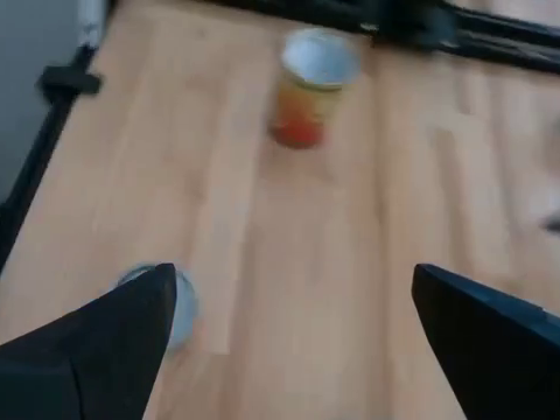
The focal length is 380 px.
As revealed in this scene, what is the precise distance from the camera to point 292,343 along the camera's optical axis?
0.320 m

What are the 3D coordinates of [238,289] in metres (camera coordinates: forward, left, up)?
(0.330, 0.037, -0.070)

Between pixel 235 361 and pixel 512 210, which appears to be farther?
pixel 512 210

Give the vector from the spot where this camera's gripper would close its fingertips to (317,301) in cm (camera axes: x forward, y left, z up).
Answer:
(23.0, -2.8, -6.2)

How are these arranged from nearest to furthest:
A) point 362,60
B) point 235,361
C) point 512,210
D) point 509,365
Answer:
1. point 509,365
2. point 235,361
3. point 512,210
4. point 362,60

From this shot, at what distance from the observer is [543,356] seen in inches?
2.57

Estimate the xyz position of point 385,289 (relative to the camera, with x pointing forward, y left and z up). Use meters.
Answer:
(0.355, -0.098, -0.074)

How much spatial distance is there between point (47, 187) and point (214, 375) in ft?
0.736

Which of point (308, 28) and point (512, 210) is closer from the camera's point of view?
point (512, 210)

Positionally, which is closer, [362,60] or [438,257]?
[438,257]

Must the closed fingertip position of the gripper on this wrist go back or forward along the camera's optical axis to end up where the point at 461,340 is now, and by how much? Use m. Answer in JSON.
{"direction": "back", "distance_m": 0.023}

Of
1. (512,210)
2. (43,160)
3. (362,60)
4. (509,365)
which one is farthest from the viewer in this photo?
(362,60)

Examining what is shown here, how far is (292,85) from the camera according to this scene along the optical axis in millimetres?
342

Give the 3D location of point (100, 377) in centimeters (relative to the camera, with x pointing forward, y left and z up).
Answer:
(6.5, 3.2, -3.0)

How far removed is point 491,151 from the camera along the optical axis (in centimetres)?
45.3

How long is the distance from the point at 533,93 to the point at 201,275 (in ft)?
1.605

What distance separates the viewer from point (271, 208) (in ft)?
1.213

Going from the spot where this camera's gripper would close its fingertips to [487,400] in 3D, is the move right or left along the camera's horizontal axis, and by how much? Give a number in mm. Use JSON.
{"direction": "right", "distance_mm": 37}

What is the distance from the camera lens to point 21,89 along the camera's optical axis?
1213 millimetres

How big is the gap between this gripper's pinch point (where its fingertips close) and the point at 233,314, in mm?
227

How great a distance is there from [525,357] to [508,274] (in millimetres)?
368

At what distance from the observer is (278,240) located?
356 mm

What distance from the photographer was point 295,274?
0.346 meters

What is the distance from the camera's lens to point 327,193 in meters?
0.388

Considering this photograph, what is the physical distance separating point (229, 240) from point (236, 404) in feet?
0.445

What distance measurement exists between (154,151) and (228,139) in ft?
0.247

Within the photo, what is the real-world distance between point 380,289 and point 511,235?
0.545ft
